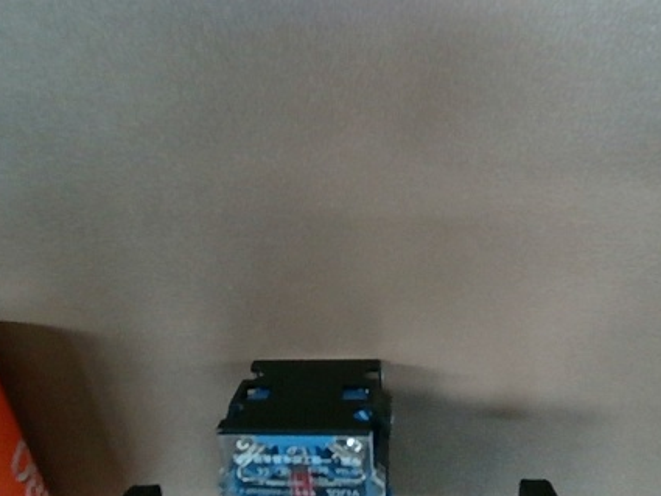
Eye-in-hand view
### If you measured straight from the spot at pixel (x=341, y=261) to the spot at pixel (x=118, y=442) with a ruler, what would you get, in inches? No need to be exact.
3 inches

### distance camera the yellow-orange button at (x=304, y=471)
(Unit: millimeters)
127 millimeters

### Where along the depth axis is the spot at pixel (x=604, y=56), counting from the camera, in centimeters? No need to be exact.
11 centimeters

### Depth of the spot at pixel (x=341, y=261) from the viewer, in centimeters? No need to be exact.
14 centimeters

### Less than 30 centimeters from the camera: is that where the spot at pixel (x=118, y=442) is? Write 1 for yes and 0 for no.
1

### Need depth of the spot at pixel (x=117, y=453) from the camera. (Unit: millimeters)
169 millimeters

